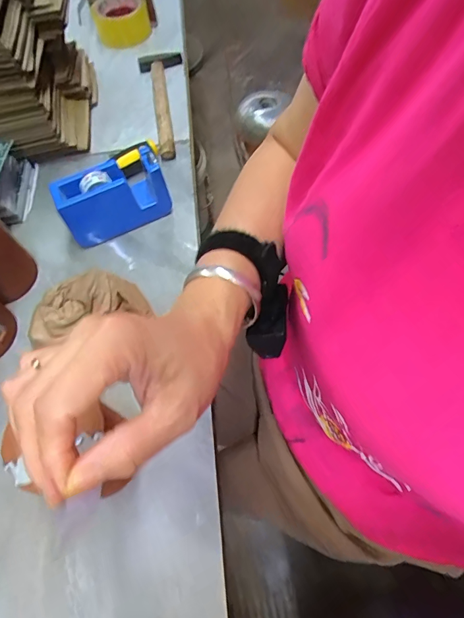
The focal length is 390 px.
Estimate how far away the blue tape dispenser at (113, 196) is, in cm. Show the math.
Edges: (62, 219), (163, 175)
Actual size parallel to the image plane ~ 13.6 cm
Size in pixels = sqrt((163 - 62)**2 + (219 - 175)**2) = 110 px
Depth = focal length * actual size / size in pixels = 390 * 13.6 / 110 = 48.2 cm
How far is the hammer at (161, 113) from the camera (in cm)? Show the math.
Edges: (155, 54), (174, 158)
Actual size parallel to the image plane ~ 17.0 cm
Size in pixels = sqrt((174 - 155)**2 + (158 - 54)**2) = 106 px
Depth = focal length * actual size / size in pixels = 390 * 17.0 / 106 = 62.5 cm
